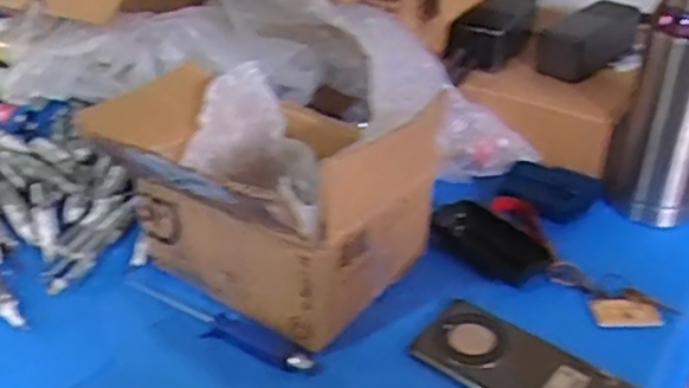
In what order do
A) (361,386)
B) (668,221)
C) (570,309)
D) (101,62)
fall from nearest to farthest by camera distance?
(361,386), (570,309), (668,221), (101,62)

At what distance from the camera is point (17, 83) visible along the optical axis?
0.80 m

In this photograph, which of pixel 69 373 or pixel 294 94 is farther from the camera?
pixel 294 94

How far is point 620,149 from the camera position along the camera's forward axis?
2.186 feet

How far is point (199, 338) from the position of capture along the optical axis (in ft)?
1.86

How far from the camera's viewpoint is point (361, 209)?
1.734 ft

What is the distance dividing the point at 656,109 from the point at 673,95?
0.059ft

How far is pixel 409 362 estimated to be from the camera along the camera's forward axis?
552 millimetres

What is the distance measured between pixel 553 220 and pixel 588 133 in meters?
0.09

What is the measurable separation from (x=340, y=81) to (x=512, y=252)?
287mm

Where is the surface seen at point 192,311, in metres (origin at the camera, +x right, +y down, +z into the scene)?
(-0.122, 0.095, 0.588)

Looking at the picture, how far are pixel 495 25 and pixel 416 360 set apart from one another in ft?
1.23

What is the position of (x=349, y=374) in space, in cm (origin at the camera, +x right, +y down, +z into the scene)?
(0.4, 13.3, 54.0)

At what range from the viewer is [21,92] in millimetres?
795

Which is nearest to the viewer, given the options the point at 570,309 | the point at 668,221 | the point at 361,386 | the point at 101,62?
the point at 361,386

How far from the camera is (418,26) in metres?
0.74

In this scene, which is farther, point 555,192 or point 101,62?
point 101,62

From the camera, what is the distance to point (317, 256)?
516 mm

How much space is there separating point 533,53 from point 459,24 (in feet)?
0.30

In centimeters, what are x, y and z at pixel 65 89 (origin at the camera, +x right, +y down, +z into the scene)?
(-30.5, -11.5, 80.3)

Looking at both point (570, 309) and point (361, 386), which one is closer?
point (361, 386)

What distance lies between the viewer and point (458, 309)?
58.7cm

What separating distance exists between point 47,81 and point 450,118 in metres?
0.43
